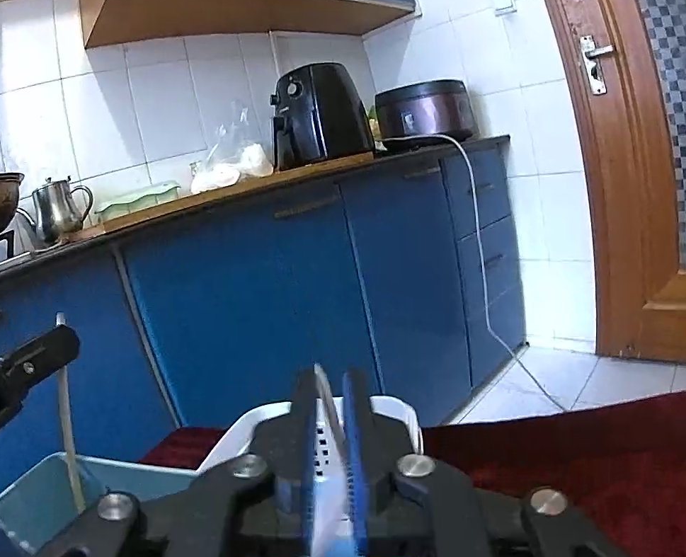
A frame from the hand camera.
Give the depth of the point at column 460, row 95 relative to the camera. (in meters) Leave out the unit.
1.26
Give the depth of the point at column 246, row 25 relative to the camera. (in meters) Leave out the unit.
1.21
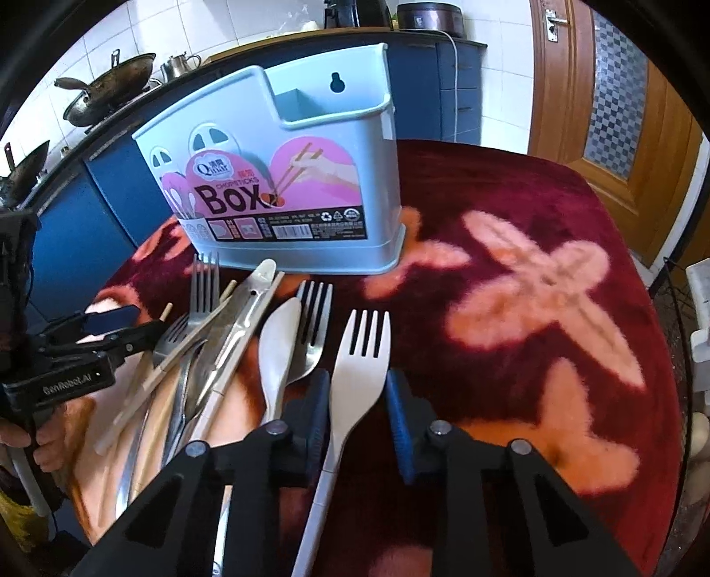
Give the depth of the point at column 288, row 284 relative to the camera. (in meters) Leave out the unit.
0.18
Give the depth of the point at column 246, row 196 relative to the camera. (in meters) Leave out the unit.
0.15
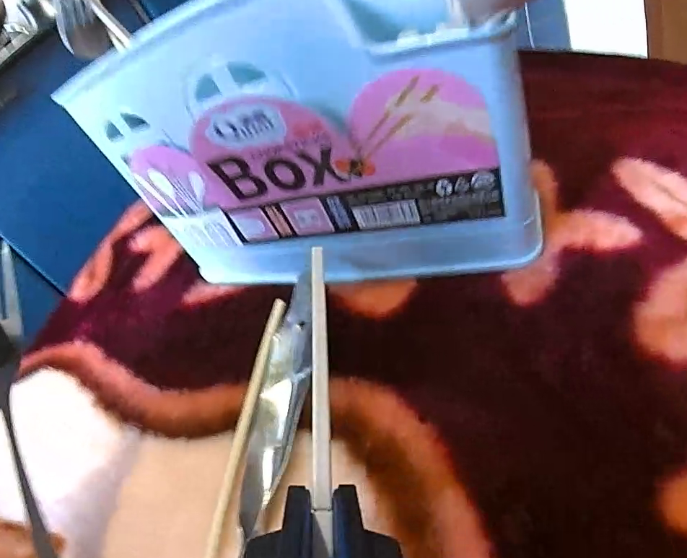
Give the depth of the point at column 220, row 256 relative to the camera. (in meters) Leave out the unit.
0.24
Give the depth of the point at column 279, row 427 relative to the camera. (in meters) Leave out the unit.
0.16
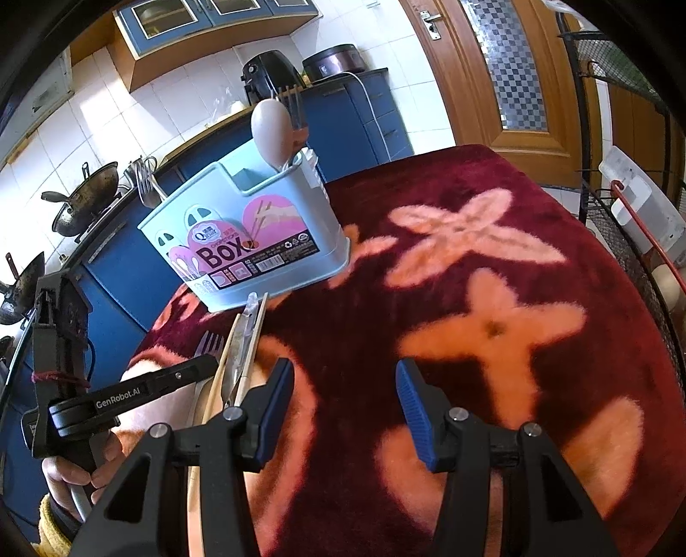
Give the depth of the point at column 511, row 393 relative to the camera. (in meters) Leave out the unit.
0.10
Give the depth of the point at column 126, row 242 relative to the camera. (in meters) Leave out the unit.
0.52
